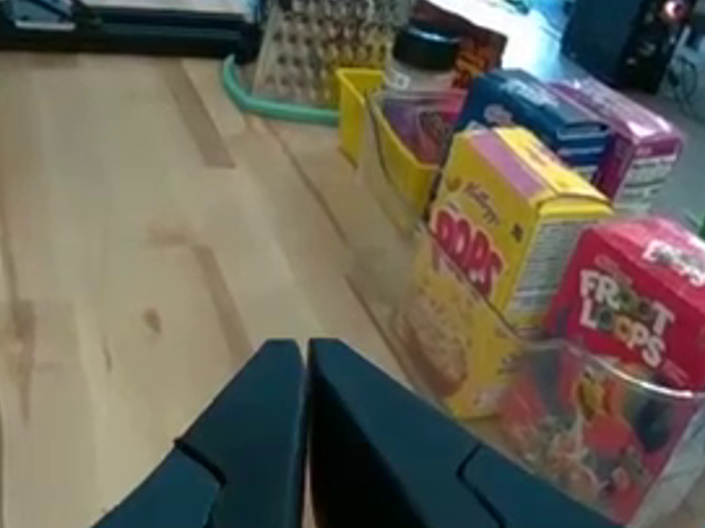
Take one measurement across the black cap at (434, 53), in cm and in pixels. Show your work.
Physical size ≈ 4.2 cm
Edges: (397, 41), (456, 60)
Apparent size = √((456 - 397)² + (60 - 41)²) = 62 px
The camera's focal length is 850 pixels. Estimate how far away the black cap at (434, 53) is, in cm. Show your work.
Depth = focal length × physical size / apparent size = 850 × 4.2 / 62 = 57.6 cm
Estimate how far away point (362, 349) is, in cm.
45.6
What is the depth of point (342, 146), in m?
0.650
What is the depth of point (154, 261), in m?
0.496
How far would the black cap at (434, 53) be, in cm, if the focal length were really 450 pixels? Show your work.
Depth = focal length × physical size / apparent size = 450 × 4.2 / 62 = 30.5 cm
